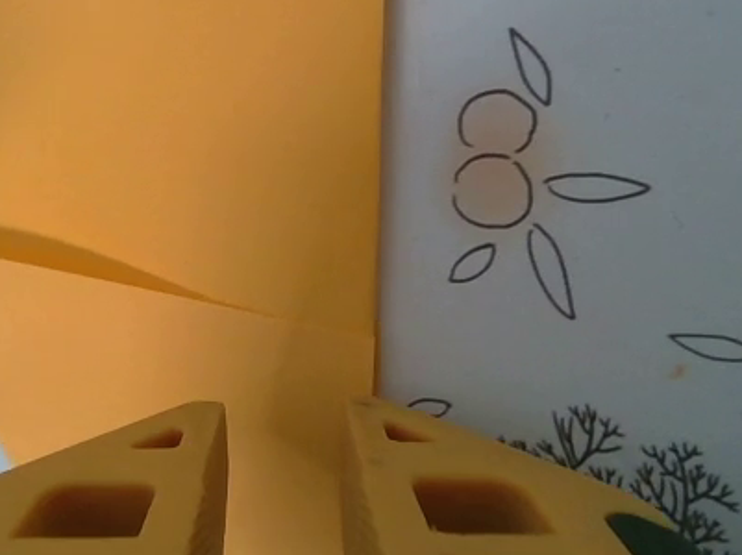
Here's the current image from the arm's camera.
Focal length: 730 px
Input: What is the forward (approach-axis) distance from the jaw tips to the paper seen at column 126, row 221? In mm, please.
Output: Approximately 30 mm.
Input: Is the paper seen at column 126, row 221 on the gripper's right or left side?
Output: Pretty sure it's left.
